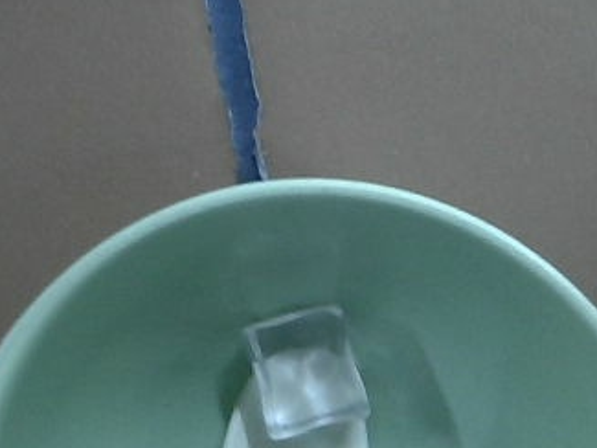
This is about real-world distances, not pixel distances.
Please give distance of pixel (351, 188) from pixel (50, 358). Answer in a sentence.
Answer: The vector from pixel (351, 188) to pixel (50, 358) has a length of 6.5 cm.
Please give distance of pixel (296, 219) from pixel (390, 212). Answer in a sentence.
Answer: The vector from pixel (296, 219) to pixel (390, 212) has a length of 1.8 cm.
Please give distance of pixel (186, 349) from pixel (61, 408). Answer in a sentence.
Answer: The vector from pixel (186, 349) to pixel (61, 408) has a length of 3.2 cm.
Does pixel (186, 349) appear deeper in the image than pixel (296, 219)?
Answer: yes
